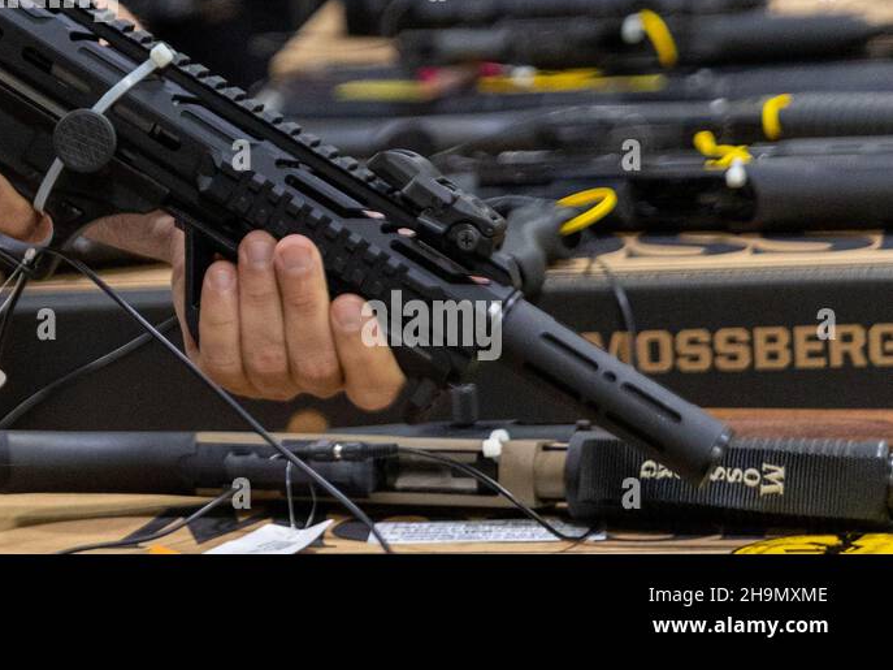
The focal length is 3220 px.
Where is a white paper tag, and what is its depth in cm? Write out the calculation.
Position in the image: (476, 531)
Endpoints: (367, 541), (605, 534)
Size in pixels = √((605 − 367)² + (541 − 534)²) = 238 px
True size ≈ 11.7 cm
Depth = focal length × true size / size in pixels = 3220 × 11.7 / 238 = 158.3 cm
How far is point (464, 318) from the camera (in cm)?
147.9
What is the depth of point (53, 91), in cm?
152.6
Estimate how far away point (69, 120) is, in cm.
151.9
